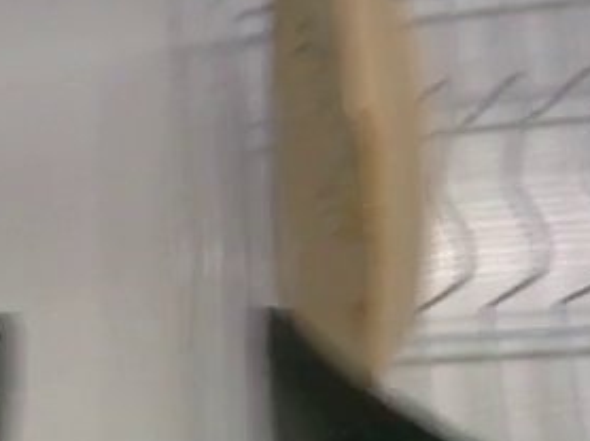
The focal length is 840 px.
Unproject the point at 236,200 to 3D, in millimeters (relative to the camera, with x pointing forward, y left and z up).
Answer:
(421, 30, 10)

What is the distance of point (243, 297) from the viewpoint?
0.408 meters

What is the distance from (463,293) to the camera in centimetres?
40.3

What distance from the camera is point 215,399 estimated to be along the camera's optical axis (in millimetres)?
395

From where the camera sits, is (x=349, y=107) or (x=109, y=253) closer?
(x=349, y=107)

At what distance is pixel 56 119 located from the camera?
0.440 meters

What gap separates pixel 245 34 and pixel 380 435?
377 millimetres

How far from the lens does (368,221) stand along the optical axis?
213 mm

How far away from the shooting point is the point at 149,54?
44.7cm

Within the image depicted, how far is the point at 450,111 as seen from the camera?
42.9 centimetres

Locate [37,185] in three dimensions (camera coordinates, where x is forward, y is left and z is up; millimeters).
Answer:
(430, 136, 19)

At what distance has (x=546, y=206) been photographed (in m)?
0.412

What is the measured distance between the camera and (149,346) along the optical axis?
15.87 inches

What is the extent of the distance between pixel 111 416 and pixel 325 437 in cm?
32.5

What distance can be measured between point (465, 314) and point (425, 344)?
23mm

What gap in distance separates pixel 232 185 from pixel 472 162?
116 mm

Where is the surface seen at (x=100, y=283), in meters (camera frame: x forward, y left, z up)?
(0.413, 0.098, -0.031)

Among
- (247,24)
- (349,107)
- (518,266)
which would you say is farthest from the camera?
(247,24)

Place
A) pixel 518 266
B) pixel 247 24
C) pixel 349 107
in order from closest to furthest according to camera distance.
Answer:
pixel 349 107 < pixel 518 266 < pixel 247 24

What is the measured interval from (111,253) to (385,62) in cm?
23.1

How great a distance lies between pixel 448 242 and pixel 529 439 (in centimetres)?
9.4
